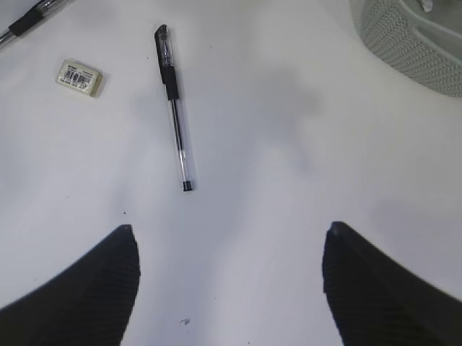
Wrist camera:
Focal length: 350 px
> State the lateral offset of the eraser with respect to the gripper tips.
12.8 centimeters left
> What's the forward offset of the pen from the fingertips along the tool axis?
about 21.2 centimeters
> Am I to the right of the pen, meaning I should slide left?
yes
